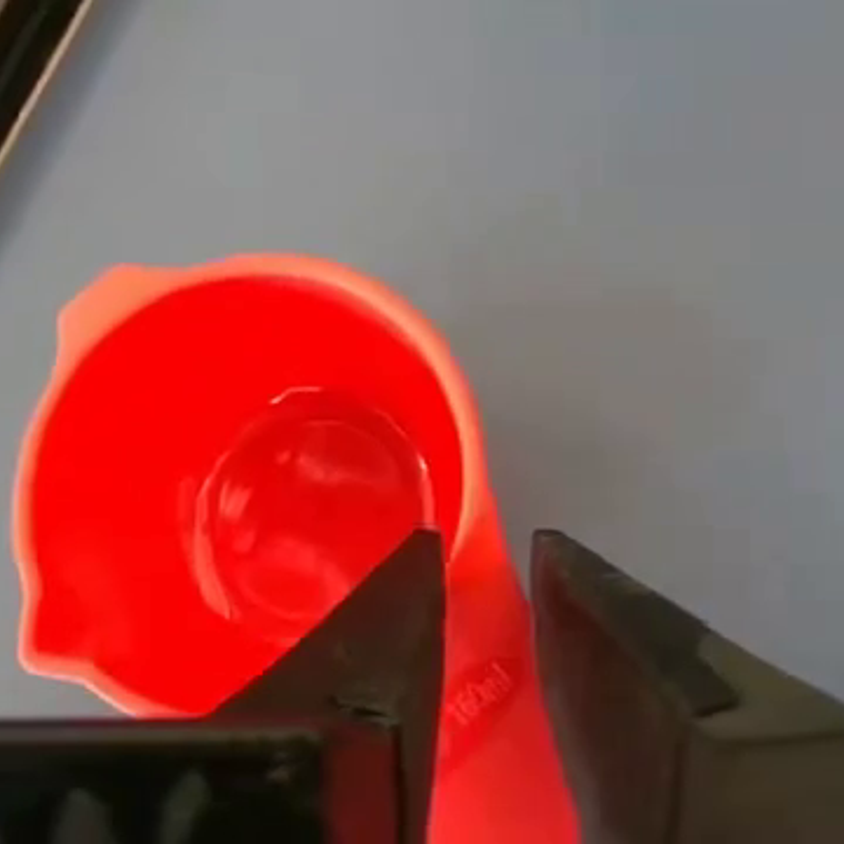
Does the red cup appear on the right-hand side relative to the gripper? (Y/N)
N.
How far forward must the end effector still travel before its fingertips draw level with the red cup? A rough figure will do. Don't use digits.
Forty-two millimetres.
In the gripper frame, how far must I translate up or down so I'm aligned with the red cup? A rough figure will do. Don't use digits.
Four millimetres up.
